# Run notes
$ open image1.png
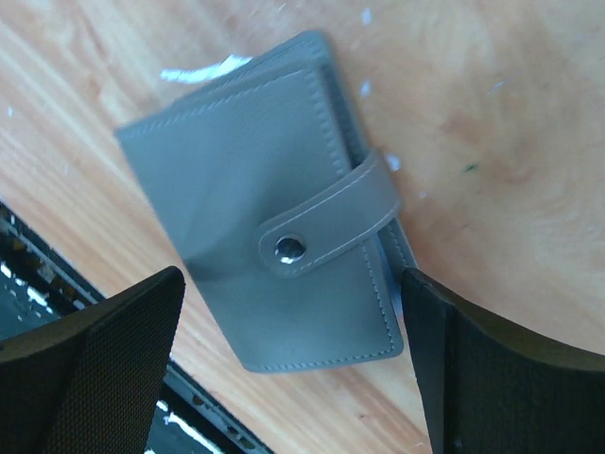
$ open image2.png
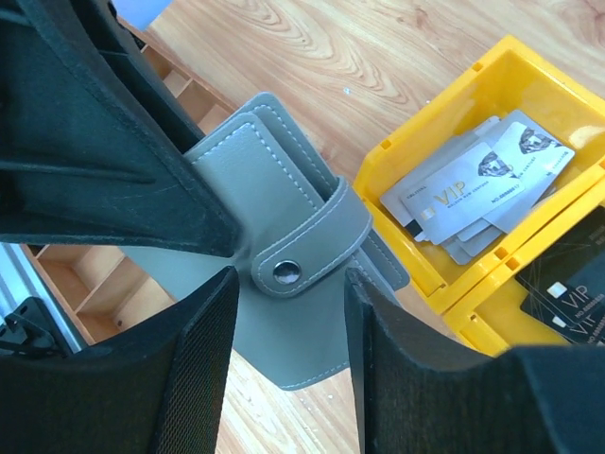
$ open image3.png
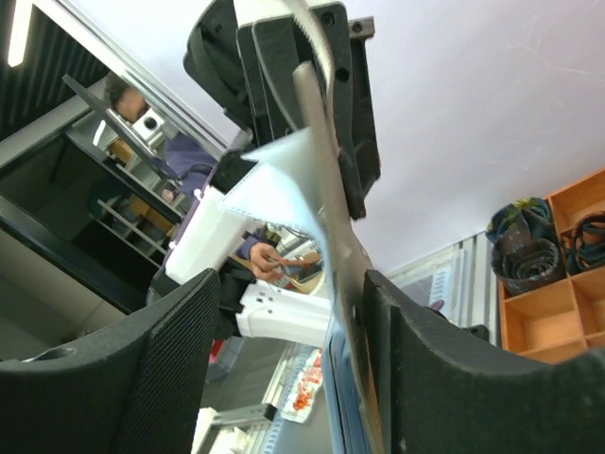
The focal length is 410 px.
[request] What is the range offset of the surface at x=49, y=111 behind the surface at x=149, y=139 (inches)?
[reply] About 131.6 in
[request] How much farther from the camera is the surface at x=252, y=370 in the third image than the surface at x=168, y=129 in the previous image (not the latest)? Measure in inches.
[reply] 119.4 in
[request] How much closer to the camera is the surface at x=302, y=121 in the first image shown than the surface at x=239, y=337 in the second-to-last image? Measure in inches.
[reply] 1.6 in
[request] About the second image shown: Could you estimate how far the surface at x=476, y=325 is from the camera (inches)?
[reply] About 11.2 in
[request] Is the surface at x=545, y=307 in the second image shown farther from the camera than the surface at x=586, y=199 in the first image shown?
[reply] Yep
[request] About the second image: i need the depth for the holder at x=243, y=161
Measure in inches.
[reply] About 5.1 in
